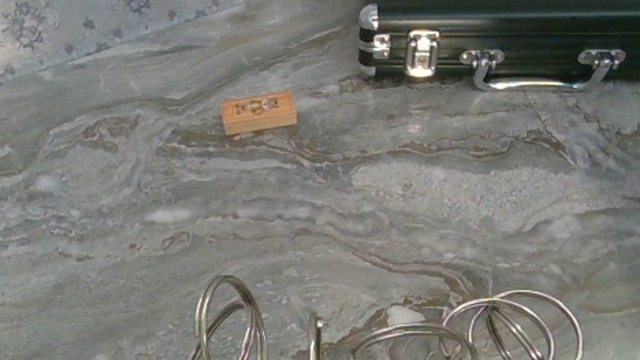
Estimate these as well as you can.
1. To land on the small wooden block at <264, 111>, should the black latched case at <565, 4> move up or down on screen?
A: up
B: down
B
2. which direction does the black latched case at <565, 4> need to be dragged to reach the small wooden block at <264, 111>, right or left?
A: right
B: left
B
